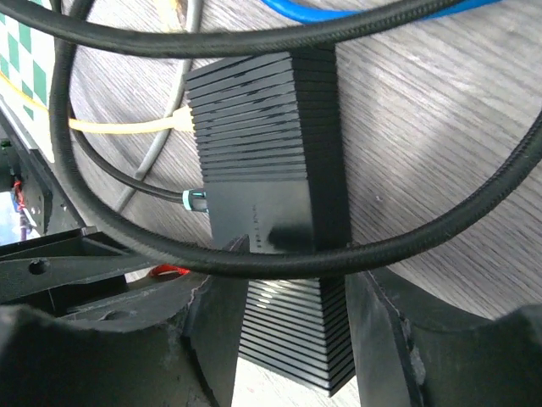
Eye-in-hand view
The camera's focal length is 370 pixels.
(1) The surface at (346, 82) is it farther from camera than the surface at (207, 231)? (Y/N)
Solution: N
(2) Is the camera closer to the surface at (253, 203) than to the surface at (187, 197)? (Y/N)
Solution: Y
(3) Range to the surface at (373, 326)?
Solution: 3.2 inches
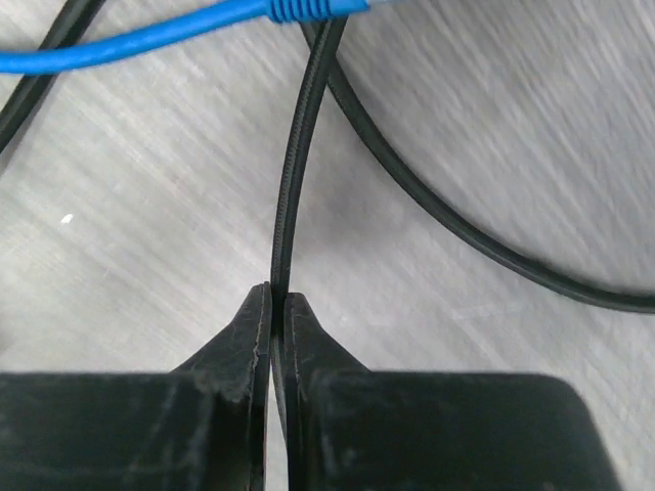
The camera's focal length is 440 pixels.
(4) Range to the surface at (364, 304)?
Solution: 7.2 inches
